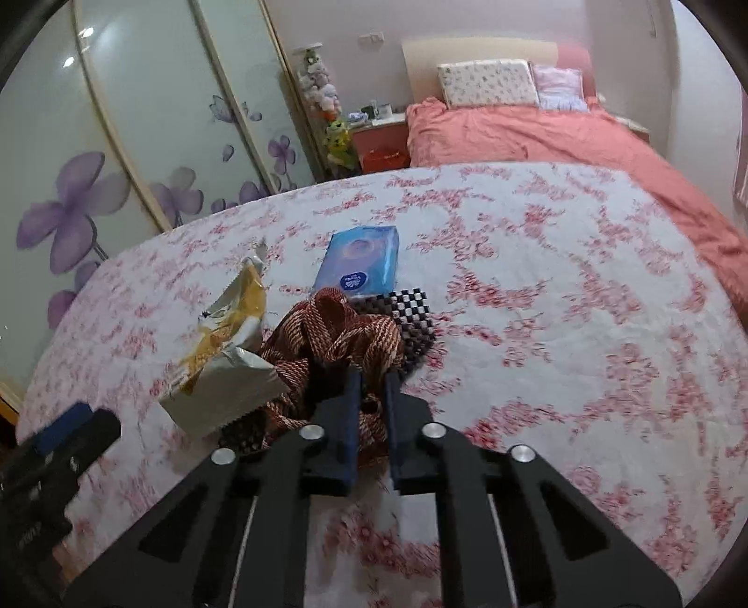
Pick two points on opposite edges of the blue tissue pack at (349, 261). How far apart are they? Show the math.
Actual size ≈ 5.4 cm
Edge pixels: (321, 261), (397, 261)
Size in pixels = 397 - 321 = 76 px
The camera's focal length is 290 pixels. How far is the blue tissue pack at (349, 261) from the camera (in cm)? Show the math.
Depth = focal length · actual size / size in pixels = 290 · 5.4 / 76 = 20.6 cm
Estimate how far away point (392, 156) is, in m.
1.683
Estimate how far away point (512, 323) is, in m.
0.157
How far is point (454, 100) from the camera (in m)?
1.470
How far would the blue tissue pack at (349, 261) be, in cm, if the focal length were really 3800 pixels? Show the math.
Depth = focal length · actual size / size in pixels = 3800 · 5.4 / 76 = 270.0 cm
